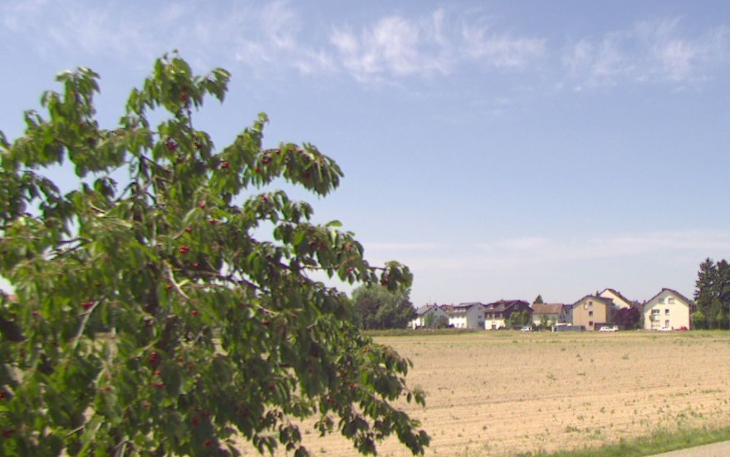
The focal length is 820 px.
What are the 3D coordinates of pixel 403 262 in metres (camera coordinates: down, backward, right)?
(0.20, -4.86, 0.23)

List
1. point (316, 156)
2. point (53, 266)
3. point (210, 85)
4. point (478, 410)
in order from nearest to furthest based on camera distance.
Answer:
1. point (53, 266)
2. point (210, 85)
3. point (316, 156)
4. point (478, 410)

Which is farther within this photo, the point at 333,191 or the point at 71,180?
the point at 71,180

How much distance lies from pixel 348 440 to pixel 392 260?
1423 centimetres

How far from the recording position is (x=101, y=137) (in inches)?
210

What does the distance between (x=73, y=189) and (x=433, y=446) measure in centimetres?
1325

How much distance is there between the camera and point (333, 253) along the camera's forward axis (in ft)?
17.5

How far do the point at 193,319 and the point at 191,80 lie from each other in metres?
1.18

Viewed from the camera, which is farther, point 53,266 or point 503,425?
point 503,425

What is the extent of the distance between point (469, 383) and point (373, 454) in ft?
52.9

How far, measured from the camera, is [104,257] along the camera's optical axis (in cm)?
389

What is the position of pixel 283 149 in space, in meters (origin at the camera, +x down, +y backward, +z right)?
(-0.44, -5.03, -0.46)

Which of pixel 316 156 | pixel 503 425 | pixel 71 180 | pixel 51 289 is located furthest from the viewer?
pixel 503 425

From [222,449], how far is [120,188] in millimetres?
13371

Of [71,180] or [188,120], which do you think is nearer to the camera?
[188,120]

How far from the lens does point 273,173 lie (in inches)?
206

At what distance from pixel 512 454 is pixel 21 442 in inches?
515

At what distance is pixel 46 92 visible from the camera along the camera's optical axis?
494cm

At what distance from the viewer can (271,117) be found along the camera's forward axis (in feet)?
19.9

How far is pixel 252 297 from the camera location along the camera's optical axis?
429 cm

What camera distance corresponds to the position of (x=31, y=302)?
407cm

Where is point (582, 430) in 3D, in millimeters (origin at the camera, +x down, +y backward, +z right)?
(4710, -19224, 5287)

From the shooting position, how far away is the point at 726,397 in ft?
86.5
